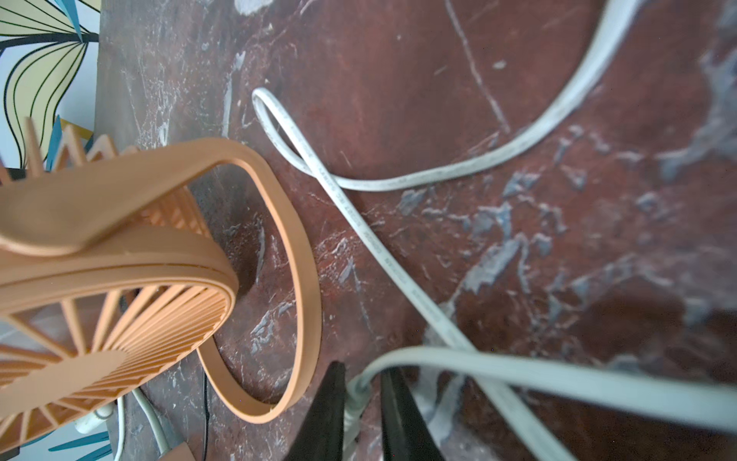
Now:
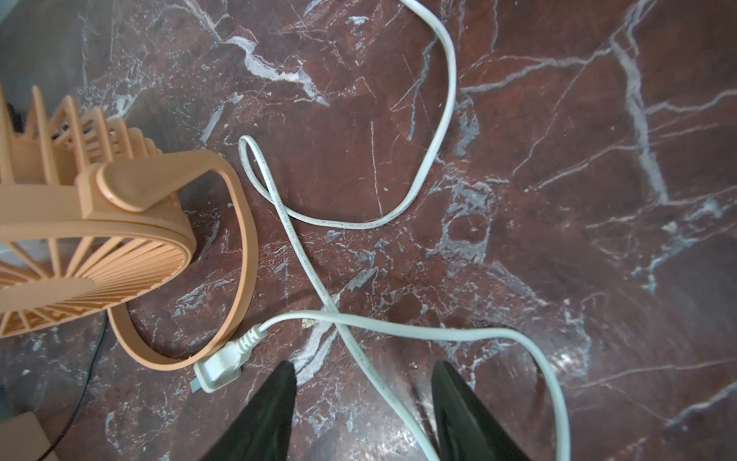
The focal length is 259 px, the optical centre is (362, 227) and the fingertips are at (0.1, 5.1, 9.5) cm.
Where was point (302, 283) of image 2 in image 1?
[383, 291]
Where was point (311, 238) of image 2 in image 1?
[379, 214]
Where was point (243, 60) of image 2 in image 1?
[233, 5]
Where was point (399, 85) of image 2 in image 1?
out of view
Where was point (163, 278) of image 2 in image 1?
[213, 323]
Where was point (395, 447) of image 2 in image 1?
out of view
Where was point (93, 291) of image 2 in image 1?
[132, 360]
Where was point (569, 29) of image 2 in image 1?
out of view
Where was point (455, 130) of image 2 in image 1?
out of view
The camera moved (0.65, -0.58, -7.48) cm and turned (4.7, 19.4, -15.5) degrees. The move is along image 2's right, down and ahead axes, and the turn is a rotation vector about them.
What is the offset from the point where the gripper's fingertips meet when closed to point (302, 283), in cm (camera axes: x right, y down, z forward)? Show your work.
Match in image 1: (383, 291)
Lens distortion: small
Without the rotation = (383, 291) rotated by (-4.7, -19.4, 15.5) degrees = (272, 308)
Disparity in x = 272 - 302 = -30 px
Pixels from centre = 272 - 362 = -90 px
Depth = (focal length × move right - pixels from centre × move ahead) / disparity = (259 × 0.65 - (-90) × (-7.48)) / (-30) = (168.35 - 673.2) / (-30) = -504.85 / (-30) = 16.8 cm
Right of the camera ≈ -3.9 cm
Down from the camera ≈ 3.4 cm
From the fingertips = (right, down, depth) - fingertips = (-3.9, 3.4, 16.8) - (0.1, 5.1, 9.5) = (-4.0, -1.7, 7.3) cm
Would closing now pinch that exact spot? no
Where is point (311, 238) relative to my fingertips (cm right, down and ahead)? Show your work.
Match in image 1: (379, 214)
Lens distortion: small
Without the rotation = (379, 214) rotated by (-4.7, -19.4, 15.5) degrees = (291, 228)
Disparity in x = 291 - 311 = -20 px
Pixels from centre = 291 - 362 = -71 px
Depth = (focal length × move right - pixels from centre × move ahead) / disparity = (259 × 0.65 - (-71) × (-7.48)) / (-20) = (168.35 - 531.08) / (-20) = -362.73 / (-20) = 18.1 cm
Right of the camera = (x - centre x) × depth / focal length = (311 - 362) × 18.1 / 259 = -3.6 cm
Down from the camera = (y - centre y) × depth / focal length = (238 - 227) × 18.1 / 259 = 0.8 cm
From the fingertips = (right, down, depth) - fingertips = (-3.6, 0.8, 18.1) - (0.1, 5.1, 9.5) = (-3.7, -4.3, 8.6) cm
Would closing now pinch that exact spot? no
